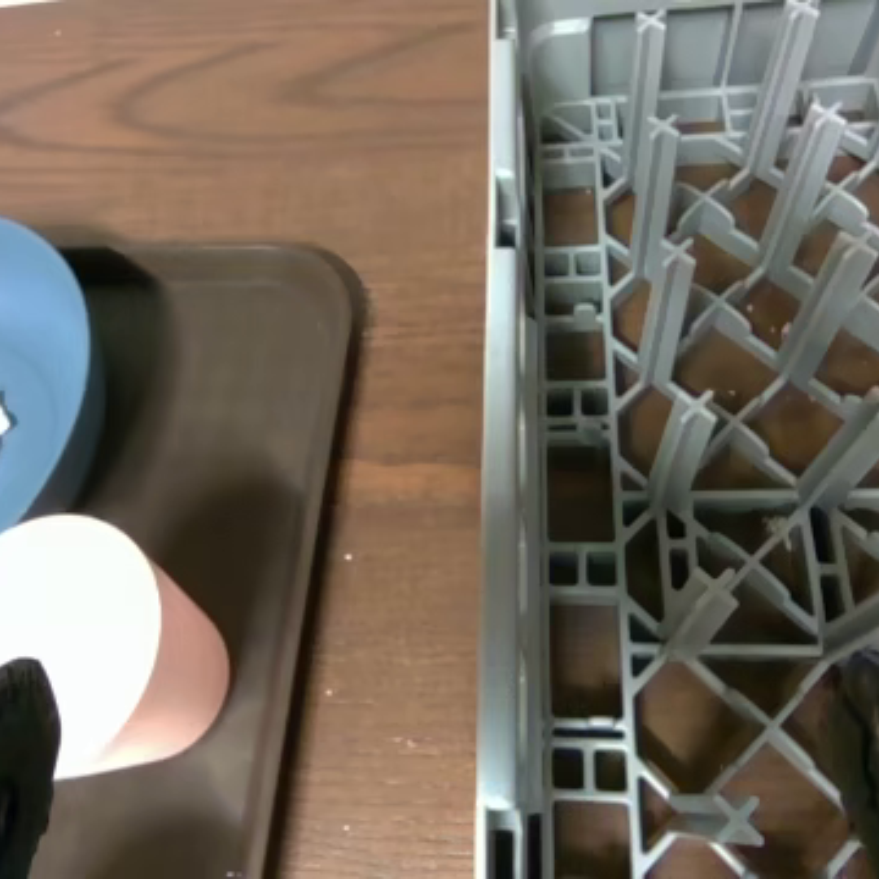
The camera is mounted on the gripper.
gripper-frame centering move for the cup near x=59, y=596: left by 4.3 in; down by 2.7 in
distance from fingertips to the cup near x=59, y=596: 6.9 in
